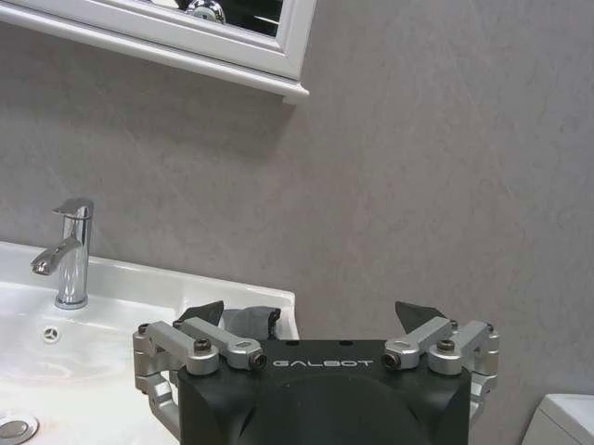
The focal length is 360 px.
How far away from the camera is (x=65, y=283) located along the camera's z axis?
615 mm

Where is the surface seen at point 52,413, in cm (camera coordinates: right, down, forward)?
(-36.7, 28.9, 54.7)

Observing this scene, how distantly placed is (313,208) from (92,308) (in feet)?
1.463

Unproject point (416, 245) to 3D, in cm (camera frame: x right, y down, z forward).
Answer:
(26.4, 4.3, 77.3)

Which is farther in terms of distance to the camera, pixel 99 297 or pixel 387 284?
pixel 387 284

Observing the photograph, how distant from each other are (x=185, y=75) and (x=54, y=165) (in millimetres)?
286

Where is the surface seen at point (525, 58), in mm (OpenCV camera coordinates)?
(464, -332, 714)

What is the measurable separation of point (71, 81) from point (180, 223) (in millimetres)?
307

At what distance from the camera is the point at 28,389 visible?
564mm

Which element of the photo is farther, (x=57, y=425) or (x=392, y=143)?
(x=392, y=143)

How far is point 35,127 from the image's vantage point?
0.628 meters

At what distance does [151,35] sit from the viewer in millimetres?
524

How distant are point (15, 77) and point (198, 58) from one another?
1.098 feet

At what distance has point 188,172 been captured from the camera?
679 mm

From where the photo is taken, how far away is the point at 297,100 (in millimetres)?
632

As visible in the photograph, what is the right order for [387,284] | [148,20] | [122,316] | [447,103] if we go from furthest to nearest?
[387,284] → [447,103] → [122,316] → [148,20]

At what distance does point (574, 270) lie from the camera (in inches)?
32.92

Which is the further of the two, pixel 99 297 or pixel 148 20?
pixel 99 297

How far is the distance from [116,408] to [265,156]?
1.626ft

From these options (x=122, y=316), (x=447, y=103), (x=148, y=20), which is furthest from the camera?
(x=447, y=103)

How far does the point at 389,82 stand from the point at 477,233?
376 millimetres

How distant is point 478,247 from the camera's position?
0.793 m

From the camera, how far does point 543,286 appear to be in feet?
2.741
